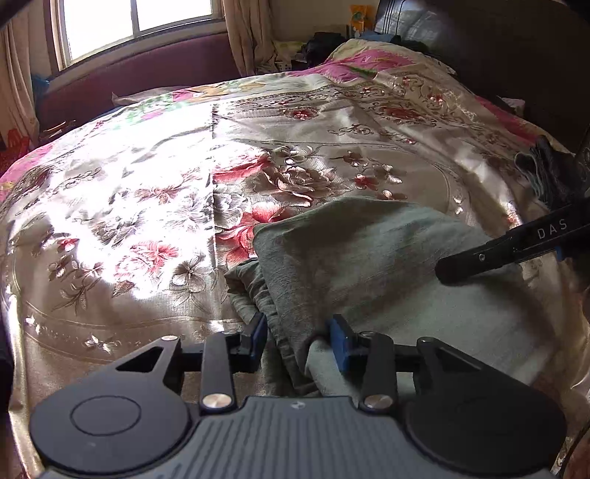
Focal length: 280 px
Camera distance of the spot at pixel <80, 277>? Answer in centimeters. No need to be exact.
Approx. 23 centimeters.
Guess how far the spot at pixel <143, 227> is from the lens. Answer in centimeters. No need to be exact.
Approx. 30 centimeters.
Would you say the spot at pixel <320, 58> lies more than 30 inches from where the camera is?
Yes.
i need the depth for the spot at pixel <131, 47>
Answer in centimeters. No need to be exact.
Approx. 135 centimeters.
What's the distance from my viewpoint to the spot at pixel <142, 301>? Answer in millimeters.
Approx. 210 millimeters.
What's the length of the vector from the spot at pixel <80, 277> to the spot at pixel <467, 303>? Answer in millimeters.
Approx. 355 millimeters.
